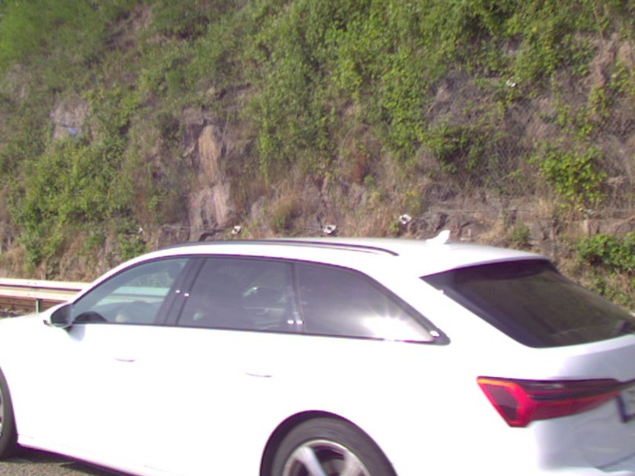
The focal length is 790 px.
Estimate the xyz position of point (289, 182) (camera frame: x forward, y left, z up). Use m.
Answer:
(18.80, 0.69, 1.30)

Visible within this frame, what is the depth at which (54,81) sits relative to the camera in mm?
26464

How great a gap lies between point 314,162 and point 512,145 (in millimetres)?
4560

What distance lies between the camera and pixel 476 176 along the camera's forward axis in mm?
15768

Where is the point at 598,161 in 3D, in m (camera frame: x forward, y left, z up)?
(14.50, -4.91, 1.32)

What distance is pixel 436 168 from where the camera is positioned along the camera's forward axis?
16012 millimetres

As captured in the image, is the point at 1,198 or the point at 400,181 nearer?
the point at 400,181

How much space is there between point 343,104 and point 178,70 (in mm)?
5727

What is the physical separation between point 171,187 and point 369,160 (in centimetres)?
597

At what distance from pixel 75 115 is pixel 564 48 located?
16.0m

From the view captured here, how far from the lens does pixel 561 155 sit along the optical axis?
1463cm

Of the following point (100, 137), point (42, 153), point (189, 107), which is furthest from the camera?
point (42, 153)

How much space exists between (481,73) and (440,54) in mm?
1359

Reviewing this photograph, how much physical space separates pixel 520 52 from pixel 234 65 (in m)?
9.36

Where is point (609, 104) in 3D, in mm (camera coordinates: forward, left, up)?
(14410, -5065, 2285)

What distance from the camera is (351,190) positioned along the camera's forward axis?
58.2ft

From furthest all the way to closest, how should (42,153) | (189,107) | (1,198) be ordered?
(1,198) → (42,153) → (189,107)

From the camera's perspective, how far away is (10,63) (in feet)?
118

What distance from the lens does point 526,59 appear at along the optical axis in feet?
49.6

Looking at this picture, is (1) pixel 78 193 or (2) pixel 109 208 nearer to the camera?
(2) pixel 109 208

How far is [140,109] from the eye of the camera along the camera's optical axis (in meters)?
20.8

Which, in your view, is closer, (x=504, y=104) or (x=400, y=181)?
(x=504, y=104)

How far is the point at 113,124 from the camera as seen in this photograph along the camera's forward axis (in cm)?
2324
